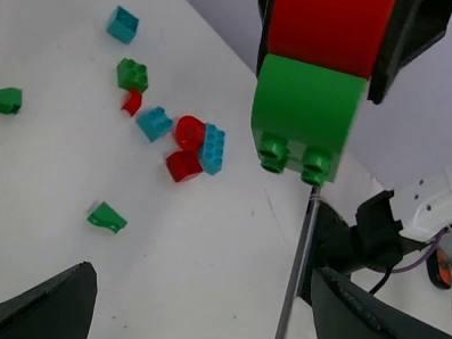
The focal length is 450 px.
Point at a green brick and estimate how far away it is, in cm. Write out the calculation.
Position in the image: (305, 104)
Edge pixels: (254, 104), (348, 135)
Apparent span = √((348 − 254)² + (135 − 104)²) = 99 px
True span ≈ 3.1 cm
Depth = focal length × true span ÷ apparent span = 450 × 3.1 ÷ 99 = 14.1 cm
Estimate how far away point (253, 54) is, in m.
0.771
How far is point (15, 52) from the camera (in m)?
0.447
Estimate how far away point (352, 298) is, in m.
0.112
